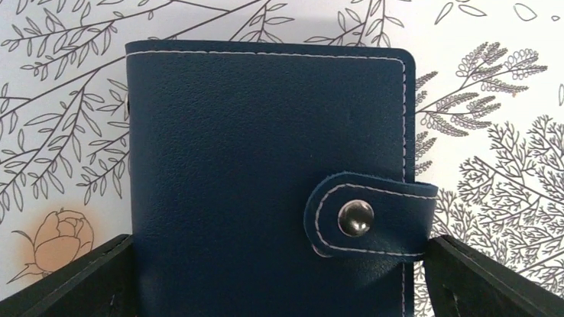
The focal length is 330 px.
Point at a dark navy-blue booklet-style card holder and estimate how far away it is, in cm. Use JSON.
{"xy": [272, 131], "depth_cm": 8.2}
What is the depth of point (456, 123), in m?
0.11
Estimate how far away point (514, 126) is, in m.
0.11
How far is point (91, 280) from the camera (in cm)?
7.0
